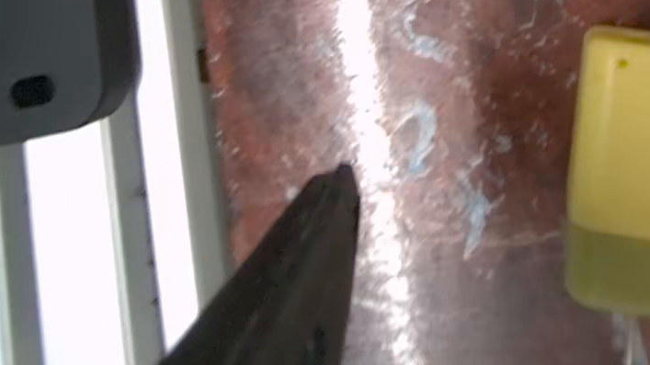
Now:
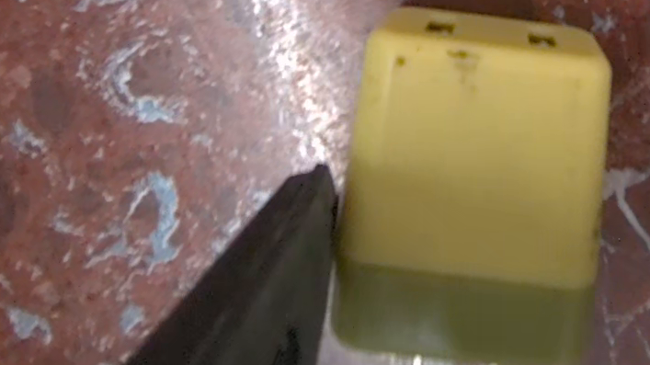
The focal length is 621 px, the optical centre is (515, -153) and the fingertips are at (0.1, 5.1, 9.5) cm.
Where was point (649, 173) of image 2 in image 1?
out of view
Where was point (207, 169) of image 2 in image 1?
[462, 108]
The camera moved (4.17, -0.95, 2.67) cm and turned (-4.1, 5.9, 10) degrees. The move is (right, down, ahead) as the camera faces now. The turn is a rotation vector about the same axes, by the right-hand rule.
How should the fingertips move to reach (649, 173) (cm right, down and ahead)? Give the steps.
Same point in image 1: out of view, so can't triangulate
Depth ≈ 12.1 cm
Right of the camera ≈ 2.6 cm
Down from the camera ≈ 5.9 cm
From the fingertips = (right, down, depth) - fingertips = (2.6, 5.9, 12.1) - (0.1, 5.1, 9.5) = (2.5, 0.8, 2.6) cm
Between the fingers? no
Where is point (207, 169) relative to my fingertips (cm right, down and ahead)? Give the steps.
Same point in image 1: (462, 108)
Lens distortion: small
Corrected for the turn = (462, 108) rotated by (4.1, -5.9, -10) degrees = (441, 70)
Shift in x = 441 - 207 = 234 px
Pixels from centre = 441 - 515 = -74 px
Depth = (focal length × move right - pixels from centre × move ahead) / shift = (621 × 4.17 - (-74) × 2.67) / 234 = (2589.57 - (-197.58)) / 234 = 2787.15 / 234 = 11.9 cm
Right of the camera ≈ -5.9 cm
Down from the camera ≈ 5.8 cm
From the fingertips = (right, down, depth) - fingertips = (-5.9, 5.8, 11.9) - (0.1, 5.1, 9.5) = (-6.0, 0.7, 2.4) cm
Between the fingers? no
